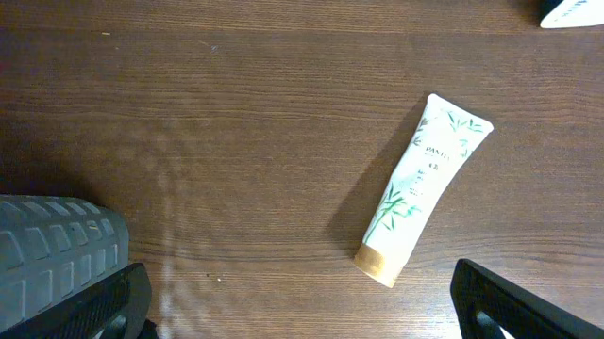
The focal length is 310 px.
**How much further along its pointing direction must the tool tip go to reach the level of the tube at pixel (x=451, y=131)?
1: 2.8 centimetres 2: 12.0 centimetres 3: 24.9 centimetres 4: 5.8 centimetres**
3

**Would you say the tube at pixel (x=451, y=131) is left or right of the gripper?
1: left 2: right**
2

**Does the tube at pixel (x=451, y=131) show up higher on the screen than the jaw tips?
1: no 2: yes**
2

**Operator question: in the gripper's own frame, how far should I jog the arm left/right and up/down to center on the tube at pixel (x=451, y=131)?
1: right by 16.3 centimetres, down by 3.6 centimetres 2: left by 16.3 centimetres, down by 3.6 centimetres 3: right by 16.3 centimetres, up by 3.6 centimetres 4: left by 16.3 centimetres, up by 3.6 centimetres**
1

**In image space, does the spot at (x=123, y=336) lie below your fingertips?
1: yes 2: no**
1

